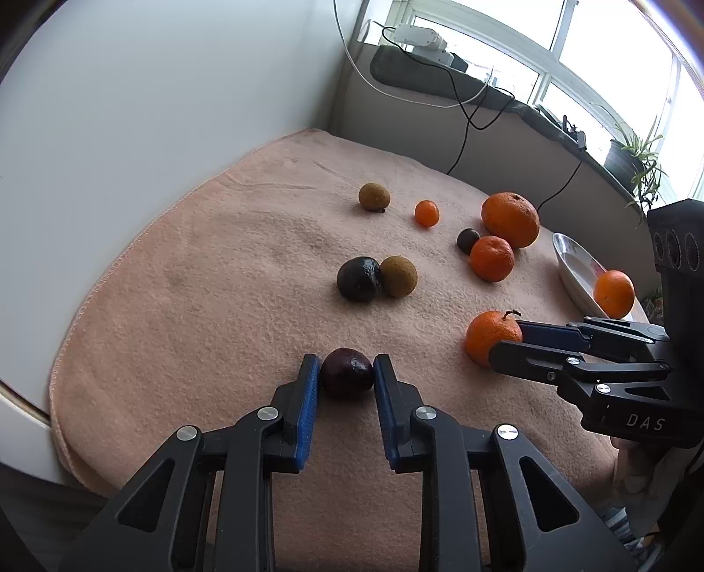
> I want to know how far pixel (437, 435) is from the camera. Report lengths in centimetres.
6.7
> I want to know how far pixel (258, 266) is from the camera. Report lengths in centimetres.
16.1
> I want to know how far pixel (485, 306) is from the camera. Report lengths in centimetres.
18.9
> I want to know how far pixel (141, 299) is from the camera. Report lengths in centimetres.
12.1
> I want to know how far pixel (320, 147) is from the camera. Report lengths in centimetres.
33.0
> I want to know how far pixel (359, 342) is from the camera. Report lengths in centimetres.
14.1
